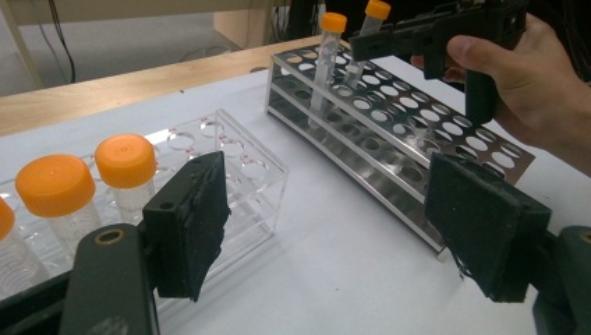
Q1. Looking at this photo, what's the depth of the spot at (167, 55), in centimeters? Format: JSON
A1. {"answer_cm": 184.0}

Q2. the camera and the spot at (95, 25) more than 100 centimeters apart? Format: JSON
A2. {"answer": true}

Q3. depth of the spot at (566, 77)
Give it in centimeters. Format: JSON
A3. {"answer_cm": 22.8}

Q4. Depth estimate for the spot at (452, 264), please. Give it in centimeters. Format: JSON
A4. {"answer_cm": 25.1}

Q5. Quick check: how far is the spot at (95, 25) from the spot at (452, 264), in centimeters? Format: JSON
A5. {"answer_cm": 244.3}

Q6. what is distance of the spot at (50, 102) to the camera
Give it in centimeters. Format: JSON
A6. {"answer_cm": 33.9}

